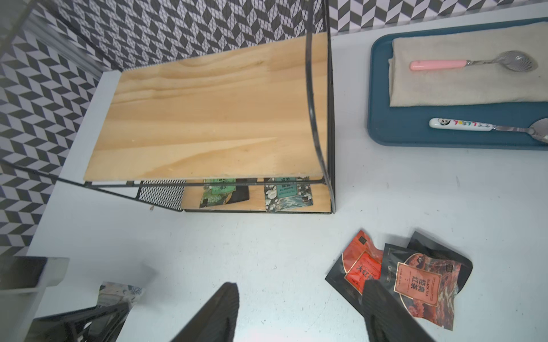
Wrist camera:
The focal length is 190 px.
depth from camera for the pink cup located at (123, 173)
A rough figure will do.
I don't see any pink cup in this image.

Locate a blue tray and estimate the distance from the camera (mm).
(400, 133), 324 millimetres

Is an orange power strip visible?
Nope

